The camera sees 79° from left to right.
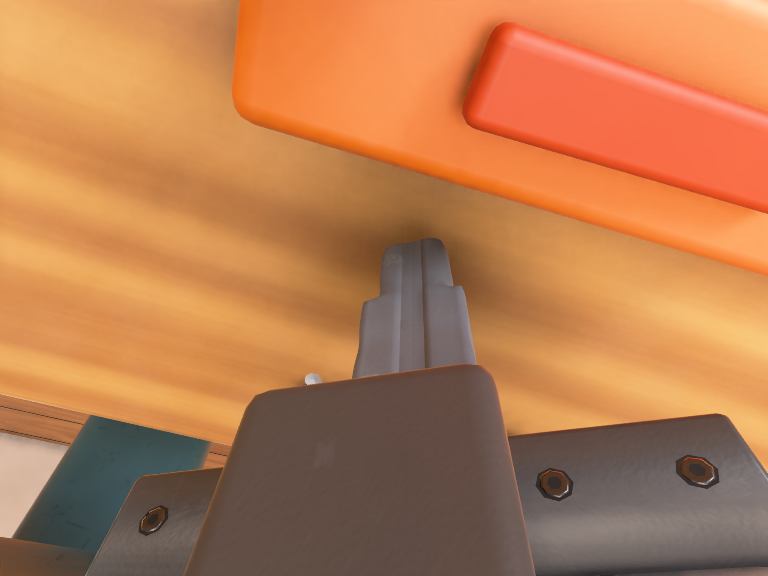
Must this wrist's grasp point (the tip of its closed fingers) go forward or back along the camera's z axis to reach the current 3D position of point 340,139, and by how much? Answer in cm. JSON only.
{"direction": "back", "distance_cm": 5.8}

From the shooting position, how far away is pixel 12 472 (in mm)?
1539

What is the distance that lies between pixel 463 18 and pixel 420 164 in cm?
2.9

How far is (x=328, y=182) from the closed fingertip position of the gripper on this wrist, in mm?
44

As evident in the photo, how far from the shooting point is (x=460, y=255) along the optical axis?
175 millimetres

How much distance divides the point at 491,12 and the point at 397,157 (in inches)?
1.26

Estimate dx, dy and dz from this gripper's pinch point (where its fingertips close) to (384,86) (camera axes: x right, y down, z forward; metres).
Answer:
(-0.012, -0.036, -0.066)

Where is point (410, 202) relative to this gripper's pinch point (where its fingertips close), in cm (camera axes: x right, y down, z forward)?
(-0.3, -2.6, 0.5)

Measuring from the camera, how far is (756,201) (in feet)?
0.32

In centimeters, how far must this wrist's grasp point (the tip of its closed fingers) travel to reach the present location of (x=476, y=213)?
3.1

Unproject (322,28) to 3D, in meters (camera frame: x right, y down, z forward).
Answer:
(-0.011, -0.048, 0.086)

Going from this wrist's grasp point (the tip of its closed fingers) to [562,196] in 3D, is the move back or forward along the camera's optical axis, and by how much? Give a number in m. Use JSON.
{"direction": "back", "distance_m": 0.053}

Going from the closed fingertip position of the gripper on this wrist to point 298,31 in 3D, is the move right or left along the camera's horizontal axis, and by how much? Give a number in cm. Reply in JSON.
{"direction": "left", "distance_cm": 2.8}

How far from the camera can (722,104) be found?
86 millimetres

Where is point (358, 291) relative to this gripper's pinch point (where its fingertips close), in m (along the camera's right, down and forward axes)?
(-0.022, 0.005, 0.030)

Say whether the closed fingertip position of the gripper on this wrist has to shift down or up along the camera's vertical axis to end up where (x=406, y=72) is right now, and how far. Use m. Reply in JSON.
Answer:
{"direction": "up", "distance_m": 0.038}

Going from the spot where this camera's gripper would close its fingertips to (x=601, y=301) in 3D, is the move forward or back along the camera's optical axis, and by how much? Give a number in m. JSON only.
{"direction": "forward", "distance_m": 0.029}

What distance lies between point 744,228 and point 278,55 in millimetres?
110

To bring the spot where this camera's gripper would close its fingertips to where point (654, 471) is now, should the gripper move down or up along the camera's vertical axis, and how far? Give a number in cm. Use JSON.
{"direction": "down", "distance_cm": 2.8}

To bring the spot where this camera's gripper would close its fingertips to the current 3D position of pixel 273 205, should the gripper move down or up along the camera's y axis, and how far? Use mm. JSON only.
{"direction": "up", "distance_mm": 25}
